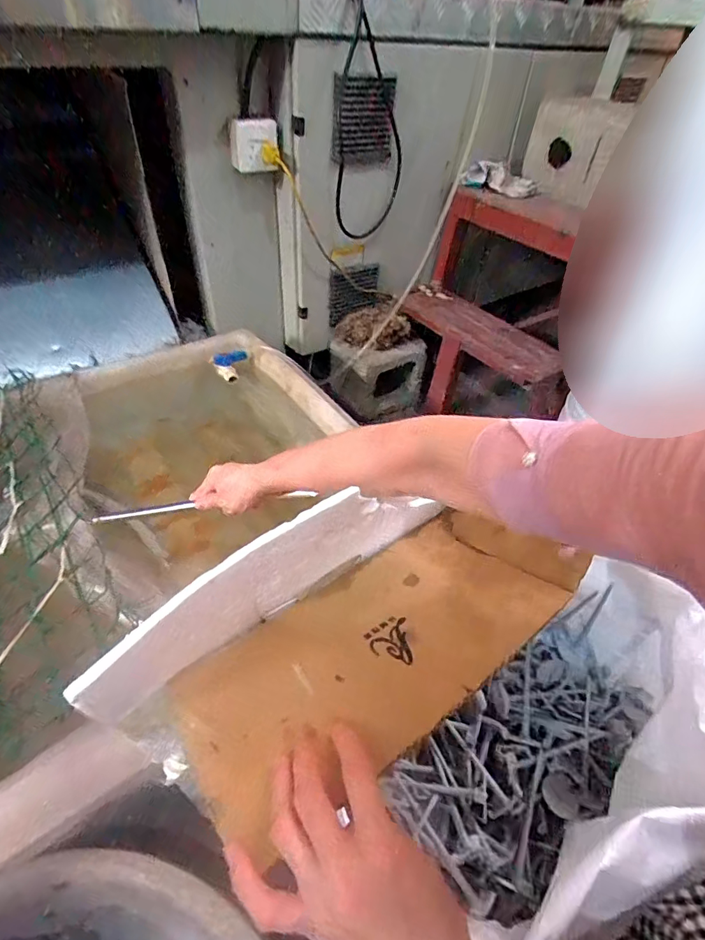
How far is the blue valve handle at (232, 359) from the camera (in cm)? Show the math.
Edge pixels: (212, 362), (248, 355)
Physical size ≈ 8.5 cm
Size in the image = √((248 - 212)² + (362 - 355)²) = 37 px
Focal length ≈ 460 px
Distance from the camera = focal length · physical size / size in the image = 460 · 8.5 / 37 = 105.7 cm
